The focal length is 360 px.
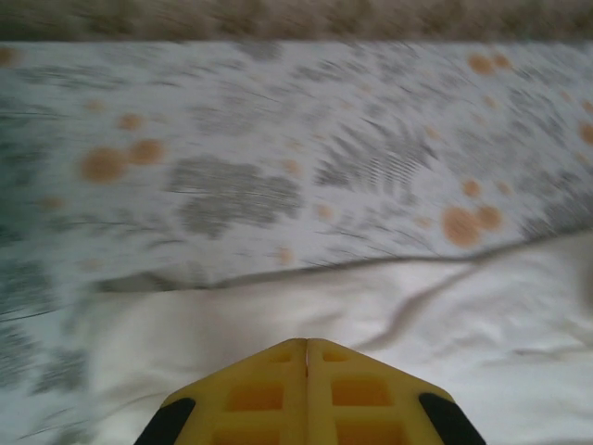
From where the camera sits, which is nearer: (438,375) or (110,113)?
(438,375)

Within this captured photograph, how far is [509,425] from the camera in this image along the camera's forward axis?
1.042 ft

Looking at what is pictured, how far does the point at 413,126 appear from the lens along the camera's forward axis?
17.02 inches

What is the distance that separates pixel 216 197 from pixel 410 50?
0.341 m

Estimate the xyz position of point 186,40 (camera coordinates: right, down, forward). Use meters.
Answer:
(-0.131, -0.211, 0.414)

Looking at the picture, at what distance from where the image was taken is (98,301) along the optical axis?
11.35 inches

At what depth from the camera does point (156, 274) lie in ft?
1.003

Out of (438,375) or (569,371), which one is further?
(569,371)

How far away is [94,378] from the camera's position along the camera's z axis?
10.55 inches

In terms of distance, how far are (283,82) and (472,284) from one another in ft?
0.986

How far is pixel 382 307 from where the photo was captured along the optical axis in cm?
33.6

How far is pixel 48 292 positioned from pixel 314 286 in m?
0.218

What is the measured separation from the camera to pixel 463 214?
0.397 meters

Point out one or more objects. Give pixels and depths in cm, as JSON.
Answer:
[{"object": "blurred shirt", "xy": [389, 306], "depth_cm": 33.8}]

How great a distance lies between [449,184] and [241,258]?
0.820ft

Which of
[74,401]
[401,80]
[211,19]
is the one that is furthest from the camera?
[401,80]

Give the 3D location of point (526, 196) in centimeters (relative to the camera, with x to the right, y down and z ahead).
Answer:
(27.1, -3.2, 42.8)

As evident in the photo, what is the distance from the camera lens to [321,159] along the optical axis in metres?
0.386
